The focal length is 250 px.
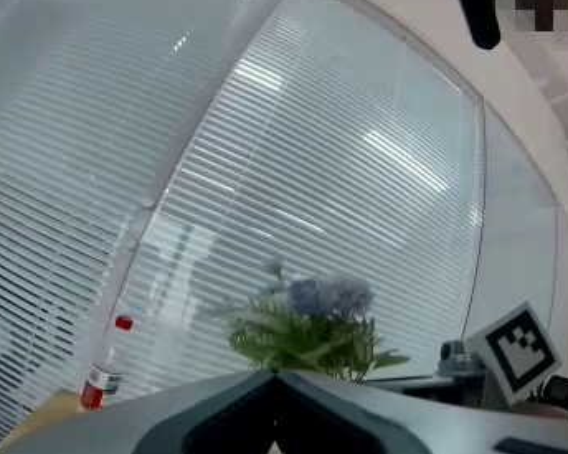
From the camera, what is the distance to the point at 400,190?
2.475 feet

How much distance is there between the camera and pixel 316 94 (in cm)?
71.6

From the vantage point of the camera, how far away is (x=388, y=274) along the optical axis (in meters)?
0.685

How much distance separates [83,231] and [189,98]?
40.9 centimetres

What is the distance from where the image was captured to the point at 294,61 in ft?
2.346

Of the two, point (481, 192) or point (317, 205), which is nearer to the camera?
point (317, 205)

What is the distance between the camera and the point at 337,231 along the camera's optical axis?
2.140ft

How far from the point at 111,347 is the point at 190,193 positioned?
1.184 feet

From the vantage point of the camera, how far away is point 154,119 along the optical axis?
0.543 m

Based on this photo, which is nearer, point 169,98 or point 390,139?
point 169,98

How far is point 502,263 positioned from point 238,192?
1.032m

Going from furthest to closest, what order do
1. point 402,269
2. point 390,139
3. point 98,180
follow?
1. point 390,139
2. point 402,269
3. point 98,180

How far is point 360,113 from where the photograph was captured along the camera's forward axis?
0.761 metres

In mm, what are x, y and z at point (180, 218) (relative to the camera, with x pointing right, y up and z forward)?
(-229, 21, 530)

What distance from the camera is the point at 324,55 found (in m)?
0.764

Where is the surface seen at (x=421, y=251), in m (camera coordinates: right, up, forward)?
(0.444, -0.074, 0.745)

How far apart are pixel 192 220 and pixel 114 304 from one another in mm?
251

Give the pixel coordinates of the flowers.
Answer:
(307, 327)
